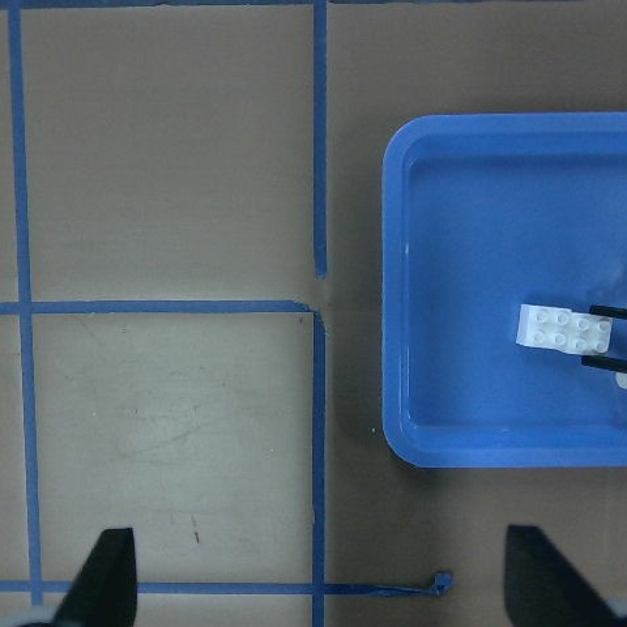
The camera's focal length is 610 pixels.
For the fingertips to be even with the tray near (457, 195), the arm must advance 33.5 cm.
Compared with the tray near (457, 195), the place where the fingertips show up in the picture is lower.
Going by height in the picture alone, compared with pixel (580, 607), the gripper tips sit higher.
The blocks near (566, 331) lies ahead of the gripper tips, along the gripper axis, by 31.2 cm.
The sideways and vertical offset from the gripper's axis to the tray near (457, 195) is 12.8 cm right and 11.6 cm up.
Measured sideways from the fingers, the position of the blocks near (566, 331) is 20.9 cm right.
